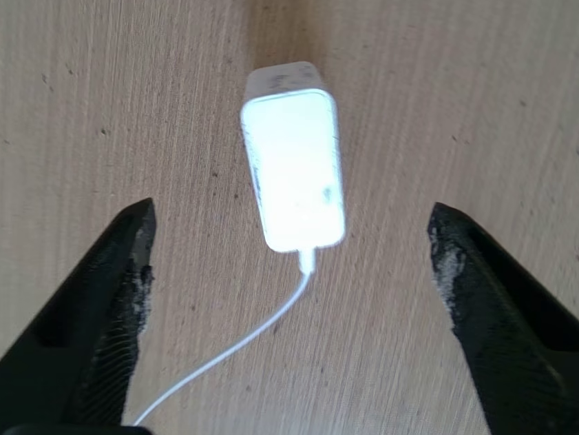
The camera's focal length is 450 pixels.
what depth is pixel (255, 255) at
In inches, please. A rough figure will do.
8 inches
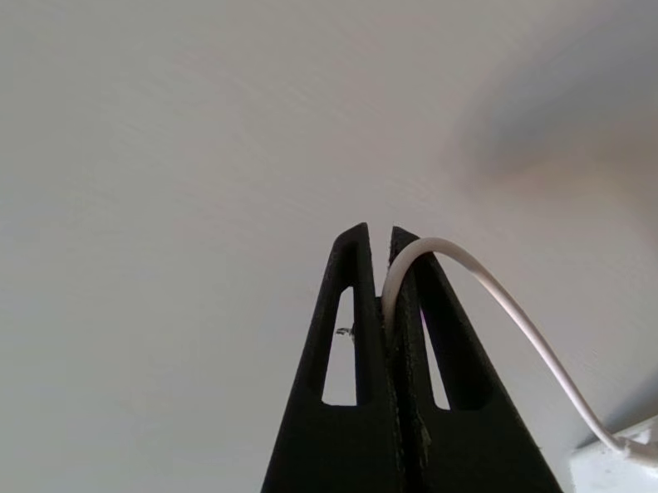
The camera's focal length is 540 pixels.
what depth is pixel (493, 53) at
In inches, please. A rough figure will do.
7 inches
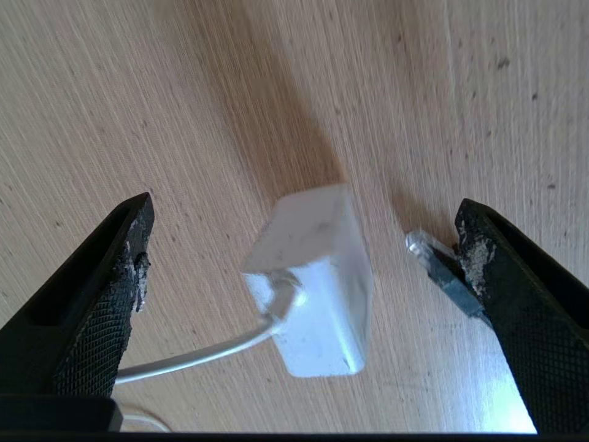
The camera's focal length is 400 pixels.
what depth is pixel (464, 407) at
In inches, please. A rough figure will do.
8 inches
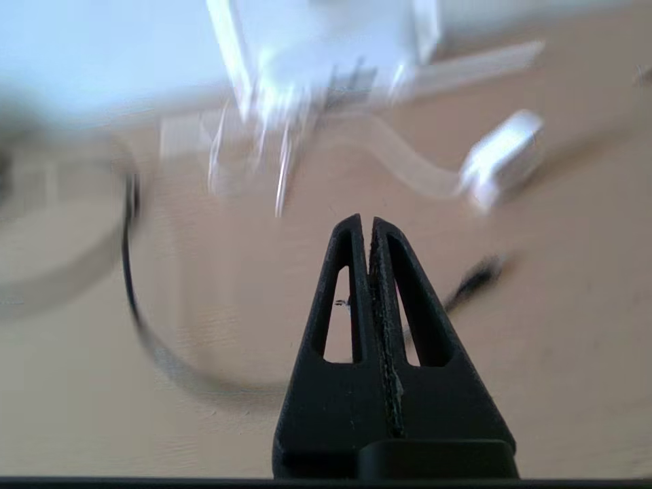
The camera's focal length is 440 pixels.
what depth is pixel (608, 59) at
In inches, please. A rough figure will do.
20 inches
